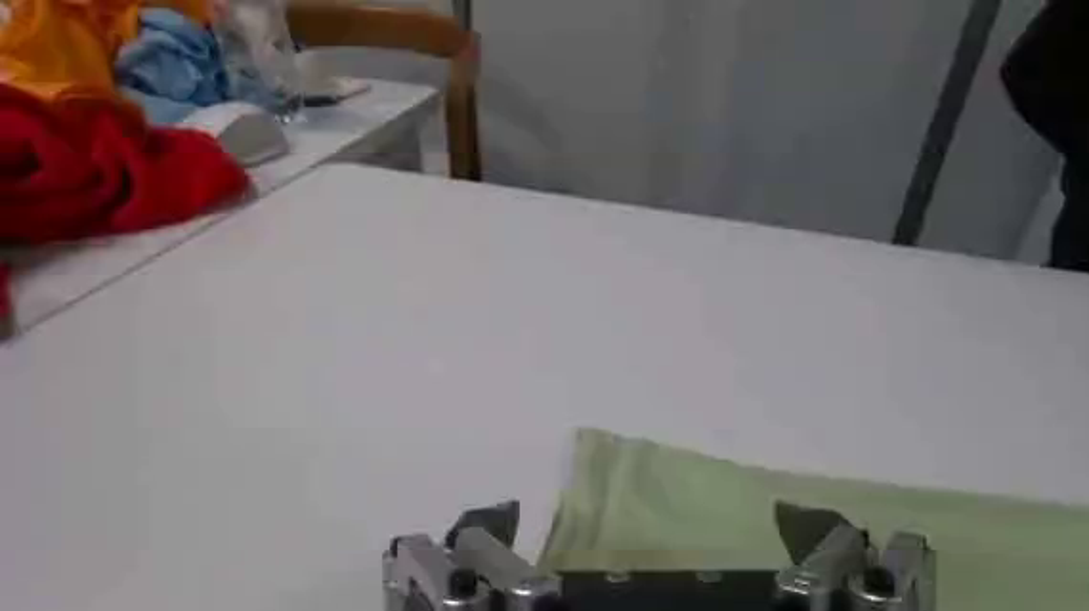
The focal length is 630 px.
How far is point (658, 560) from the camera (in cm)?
24.7
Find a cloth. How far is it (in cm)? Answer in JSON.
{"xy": [172, 63], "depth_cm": 57.3}
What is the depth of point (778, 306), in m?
0.415
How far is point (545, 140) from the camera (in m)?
1.780
